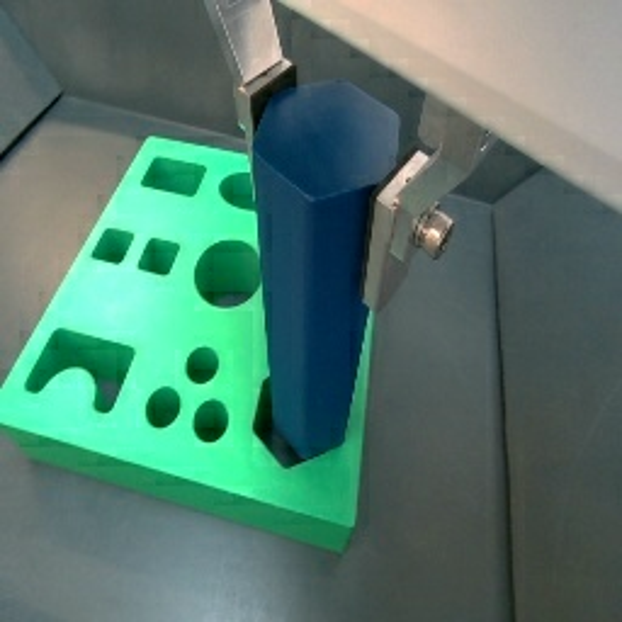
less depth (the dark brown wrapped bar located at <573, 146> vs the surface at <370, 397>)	Not visible
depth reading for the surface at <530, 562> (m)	0.236
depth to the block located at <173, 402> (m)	0.254
